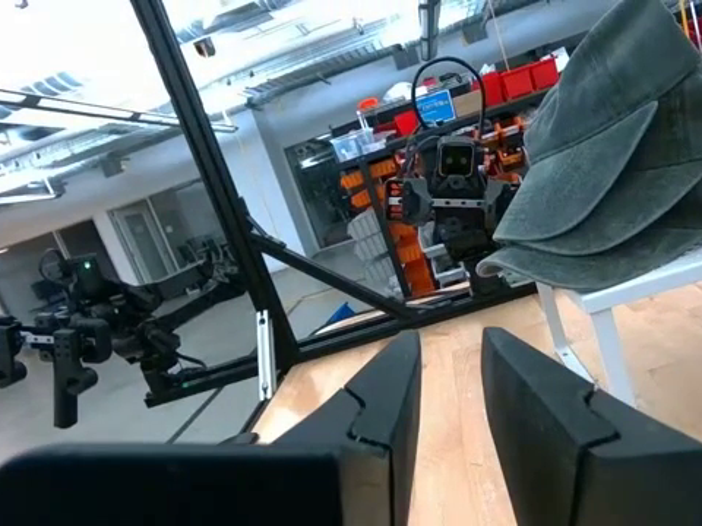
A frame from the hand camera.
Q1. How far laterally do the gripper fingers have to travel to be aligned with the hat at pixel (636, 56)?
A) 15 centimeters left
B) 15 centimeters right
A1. B

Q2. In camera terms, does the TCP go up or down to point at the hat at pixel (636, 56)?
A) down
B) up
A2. B

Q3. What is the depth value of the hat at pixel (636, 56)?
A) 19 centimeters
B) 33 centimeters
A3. B

